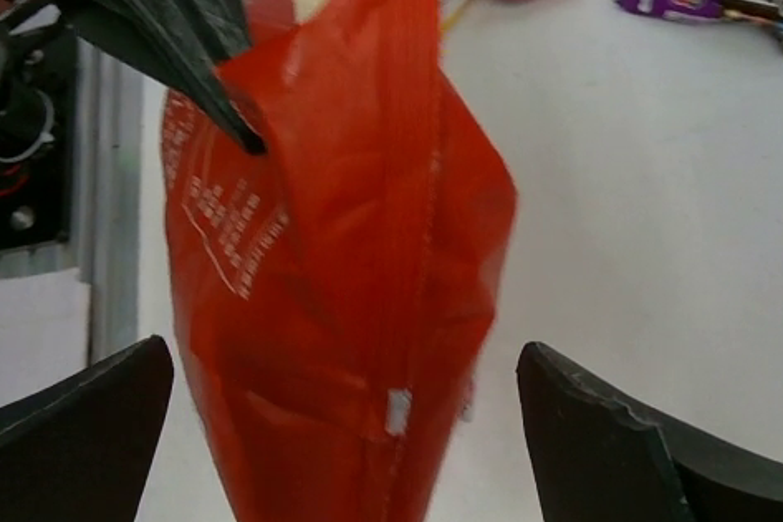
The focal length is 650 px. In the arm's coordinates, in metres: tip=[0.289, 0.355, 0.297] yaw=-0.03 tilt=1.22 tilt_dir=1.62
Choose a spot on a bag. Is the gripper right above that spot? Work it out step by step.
Bag: pixel (335, 259)
Where the gripper would land: (344, 356)
Error right in the picture ≈ 0.001 m
Error up in the picture ≈ 0.017 m
Picture right, in the arm's axes = (cos(yaw), sin(yaw)) = (cos(-0.03), sin(-0.03)) = (1.000, -0.030)
Picture up, in the arm's axes = (-sin(yaw), cos(yaw)) = (0.030, 1.000)
Move = error right * picture right + error up * picture up = 0.001 * (1.000, -0.030) + 0.017 * (0.030, 1.000) = (0.002, 0.017) m
Target = tip + move = (0.289, 0.355) + (0.002, 0.017) = (0.291, 0.372) m
Distance to move = sqrt(0.002^2 + 0.017^2) = 0.017 m
Lined up (within 0.02 m)? 0.017 < 0.02, so yes
